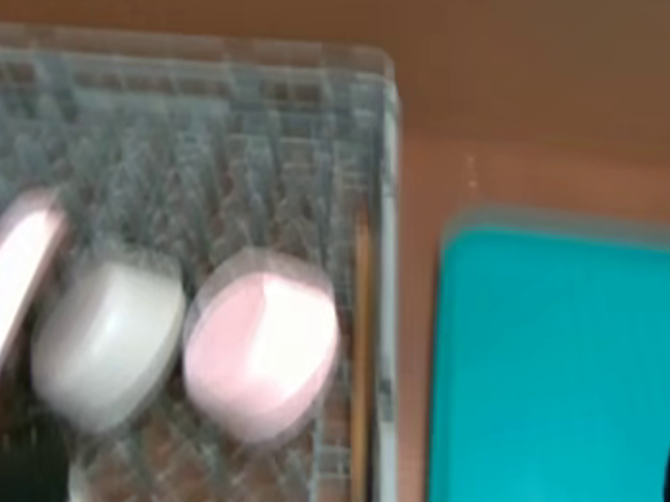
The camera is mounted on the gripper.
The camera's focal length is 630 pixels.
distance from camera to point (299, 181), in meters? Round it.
0.62 m
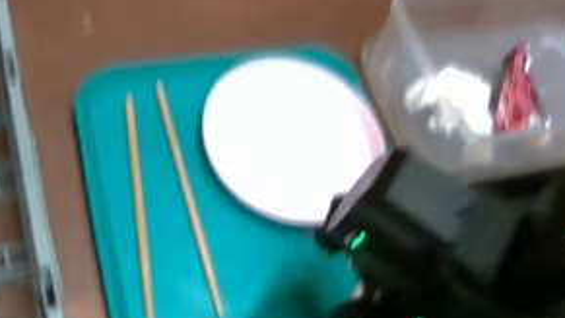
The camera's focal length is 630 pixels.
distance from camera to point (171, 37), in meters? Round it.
0.68 m
